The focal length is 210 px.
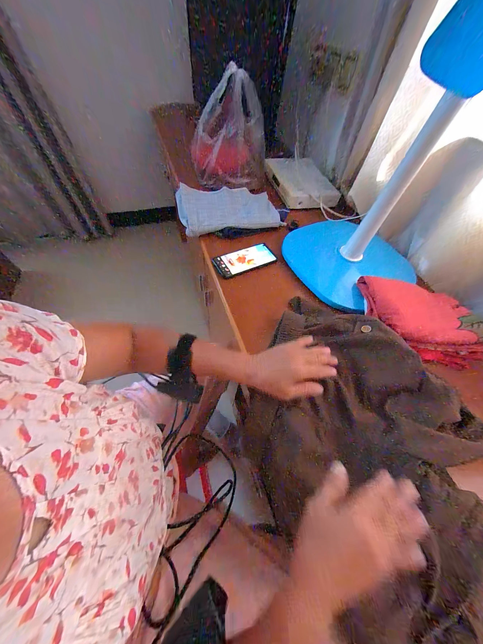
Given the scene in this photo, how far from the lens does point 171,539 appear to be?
0.33 meters

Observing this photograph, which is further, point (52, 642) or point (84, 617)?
point (84, 617)

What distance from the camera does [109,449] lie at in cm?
23.5

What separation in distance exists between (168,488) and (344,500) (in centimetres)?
28.5

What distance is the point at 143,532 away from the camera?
24.4 centimetres

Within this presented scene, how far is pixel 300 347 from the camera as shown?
1.139 feet

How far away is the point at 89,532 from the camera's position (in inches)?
7.50

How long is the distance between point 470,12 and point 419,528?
56.2 cm

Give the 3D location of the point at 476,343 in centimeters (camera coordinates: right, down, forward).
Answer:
(44.9, 3.7, 39.8)

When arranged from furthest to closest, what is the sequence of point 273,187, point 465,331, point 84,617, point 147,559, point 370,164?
1. point 273,187
2. point 370,164
3. point 465,331
4. point 147,559
5. point 84,617

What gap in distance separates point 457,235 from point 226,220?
546 millimetres

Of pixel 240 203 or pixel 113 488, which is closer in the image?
pixel 113 488

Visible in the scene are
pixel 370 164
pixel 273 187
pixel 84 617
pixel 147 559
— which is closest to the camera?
pixel 84 617

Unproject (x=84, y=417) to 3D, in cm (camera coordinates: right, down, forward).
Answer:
(-16.5, 9.9, 22.1)

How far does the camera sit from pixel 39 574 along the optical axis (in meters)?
0.15

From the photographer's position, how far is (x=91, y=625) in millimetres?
164

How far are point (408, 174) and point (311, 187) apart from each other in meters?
0.34

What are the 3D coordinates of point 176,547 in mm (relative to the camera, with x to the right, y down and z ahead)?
(-102, 353, 331)

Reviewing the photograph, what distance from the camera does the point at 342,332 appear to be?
396 millimetres

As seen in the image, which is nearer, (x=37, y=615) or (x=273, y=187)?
(x=37, y=615)

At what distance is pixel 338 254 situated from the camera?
585mm

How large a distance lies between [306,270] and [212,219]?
301 millimetres

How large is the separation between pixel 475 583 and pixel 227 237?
70.9cm
